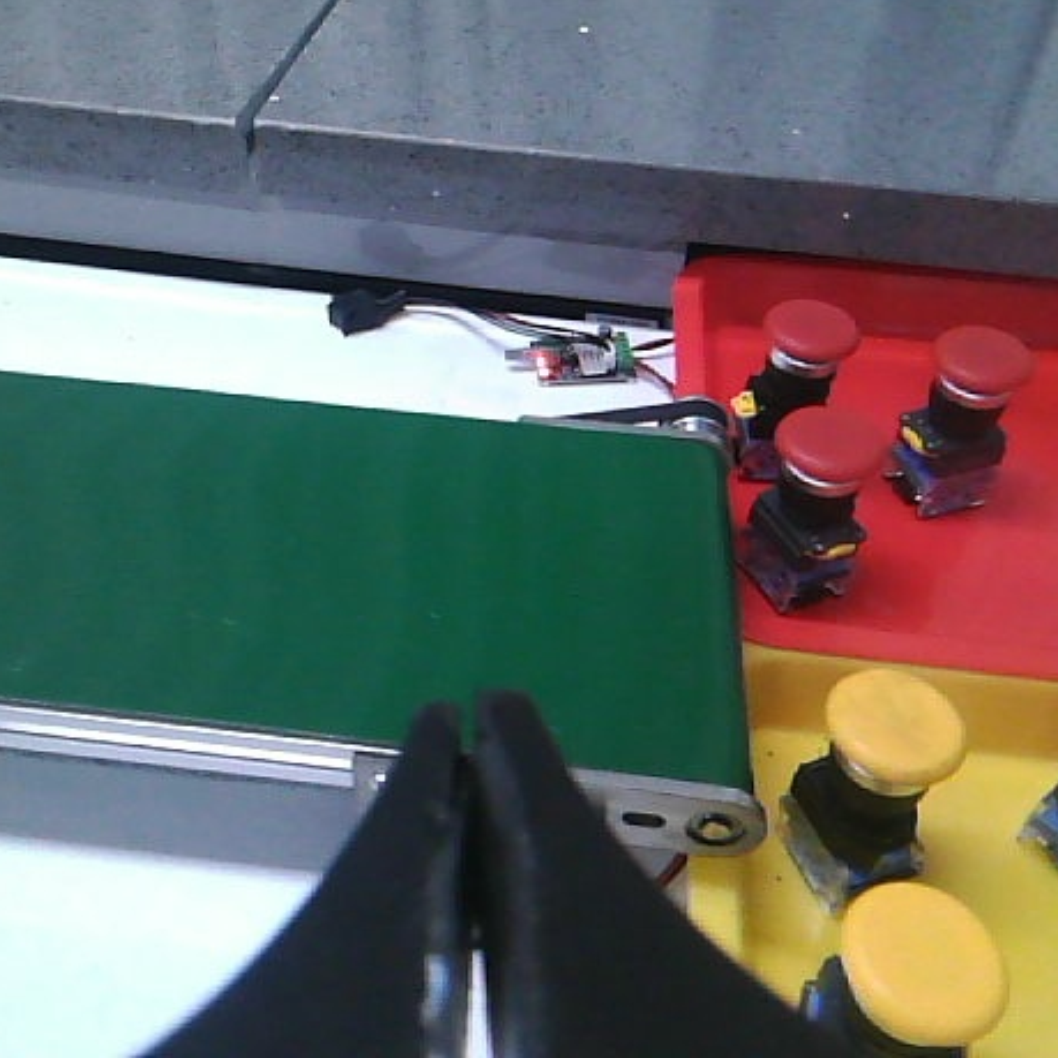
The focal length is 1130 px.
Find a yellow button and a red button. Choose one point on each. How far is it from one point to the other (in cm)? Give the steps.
Yellow button: pixel (920, 960), depth: about 26.3 cm
Red button: pixel (807, 330), depth: about 45.3 cm
Offset across the image: about 17.2 cm
Depth offset = 45.3 - 26.3 = 19.0 cm
Straight-line distance = sqrt(offset across the image^2 + depth offset^2) = sqrt(17.2^2 + 19.0^2) = 25.6 cm
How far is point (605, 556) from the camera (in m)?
0.373
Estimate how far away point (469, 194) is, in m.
0.555
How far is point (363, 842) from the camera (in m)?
0.087
